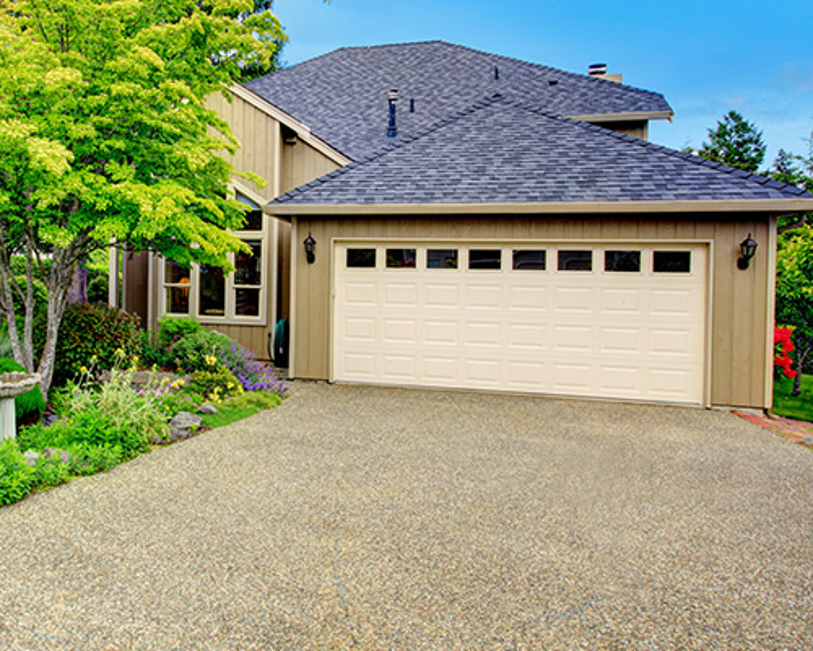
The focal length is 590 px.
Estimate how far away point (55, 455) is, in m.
4.80
